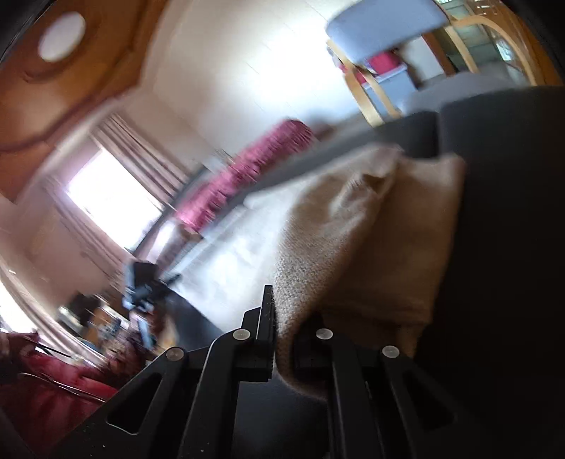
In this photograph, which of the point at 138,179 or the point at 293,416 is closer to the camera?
the point at 293,416

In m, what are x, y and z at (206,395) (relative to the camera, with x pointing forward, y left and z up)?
(0.049, 0.021, -0.047)

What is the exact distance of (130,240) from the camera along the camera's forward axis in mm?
2615

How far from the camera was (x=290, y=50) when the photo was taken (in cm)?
175.3

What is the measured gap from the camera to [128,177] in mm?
2670

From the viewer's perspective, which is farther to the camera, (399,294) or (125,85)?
(125,85)

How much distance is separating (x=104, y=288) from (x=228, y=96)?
126.71 inches

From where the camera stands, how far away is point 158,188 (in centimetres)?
293.6

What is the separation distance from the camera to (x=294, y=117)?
2.55 meters

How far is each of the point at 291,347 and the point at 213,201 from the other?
1357 millimetres

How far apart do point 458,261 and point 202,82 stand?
140.53 inches

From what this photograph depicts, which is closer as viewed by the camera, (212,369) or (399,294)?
(212,369)

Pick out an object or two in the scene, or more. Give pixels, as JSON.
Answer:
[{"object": "table", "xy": [511, 230]}]

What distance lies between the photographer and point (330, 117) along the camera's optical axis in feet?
7.68

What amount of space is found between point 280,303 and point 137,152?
3.72m

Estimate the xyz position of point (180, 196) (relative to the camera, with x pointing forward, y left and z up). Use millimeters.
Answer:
(3115, 1518, 629)

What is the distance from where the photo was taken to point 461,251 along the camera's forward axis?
10.8cm

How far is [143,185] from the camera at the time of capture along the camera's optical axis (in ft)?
9.19
